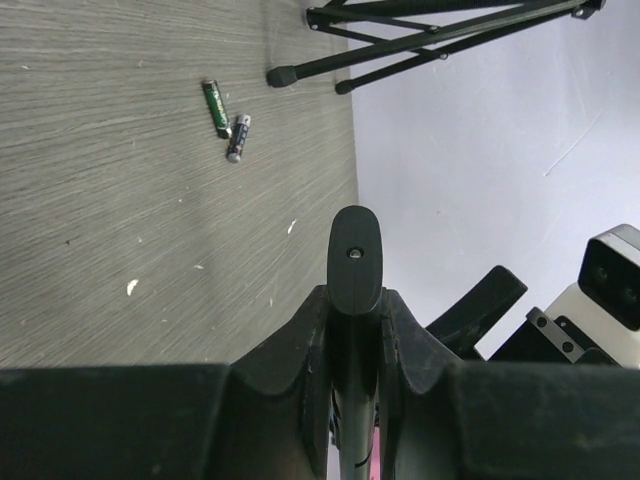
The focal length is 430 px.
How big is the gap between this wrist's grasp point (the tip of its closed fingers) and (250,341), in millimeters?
266

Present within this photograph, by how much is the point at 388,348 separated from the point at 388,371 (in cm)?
1.2

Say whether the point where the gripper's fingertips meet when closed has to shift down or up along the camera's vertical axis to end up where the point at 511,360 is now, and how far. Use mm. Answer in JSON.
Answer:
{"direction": "down", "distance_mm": 52}

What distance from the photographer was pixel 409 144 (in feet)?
2.334

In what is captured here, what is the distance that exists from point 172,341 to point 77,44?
0.590 ft

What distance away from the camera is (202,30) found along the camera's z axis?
1.042ft

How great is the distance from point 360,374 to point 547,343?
0.535ft

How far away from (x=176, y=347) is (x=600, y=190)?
66.3cm

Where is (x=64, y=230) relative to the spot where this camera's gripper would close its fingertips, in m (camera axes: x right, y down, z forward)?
(-0.133, -0.023, 0.070)

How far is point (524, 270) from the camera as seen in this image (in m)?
0.729

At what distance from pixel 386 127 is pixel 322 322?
64.9 cm

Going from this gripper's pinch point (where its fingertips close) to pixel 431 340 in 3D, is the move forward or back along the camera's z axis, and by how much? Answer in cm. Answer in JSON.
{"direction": "back", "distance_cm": 5.7}

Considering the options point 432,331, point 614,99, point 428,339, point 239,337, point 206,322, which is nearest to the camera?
point 428,339

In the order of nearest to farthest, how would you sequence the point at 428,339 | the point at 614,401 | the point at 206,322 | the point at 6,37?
the point at 614,401
the point at 428,339
the point at 6,37
the point at 206,322

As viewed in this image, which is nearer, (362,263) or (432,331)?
(362,263)

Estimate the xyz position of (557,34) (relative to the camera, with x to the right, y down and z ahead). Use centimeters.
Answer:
(34.6, -30.0, 59.5)

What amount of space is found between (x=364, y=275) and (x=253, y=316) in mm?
303

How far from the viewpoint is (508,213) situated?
704 millimetres

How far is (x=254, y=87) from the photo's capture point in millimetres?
389

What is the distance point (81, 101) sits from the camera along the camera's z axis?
0.741ft

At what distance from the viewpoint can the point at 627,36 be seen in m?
0.570

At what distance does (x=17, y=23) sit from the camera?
0.644ft

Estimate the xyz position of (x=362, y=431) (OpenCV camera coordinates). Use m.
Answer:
(0.013, 0.057, 0.127)

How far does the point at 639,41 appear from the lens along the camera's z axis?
0.568 m

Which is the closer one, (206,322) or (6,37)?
(6,37)

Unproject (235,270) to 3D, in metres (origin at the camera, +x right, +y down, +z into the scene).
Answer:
(-0.069, 0.025, 0.367)

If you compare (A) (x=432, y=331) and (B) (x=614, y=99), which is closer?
(A) (x=432, y=331)
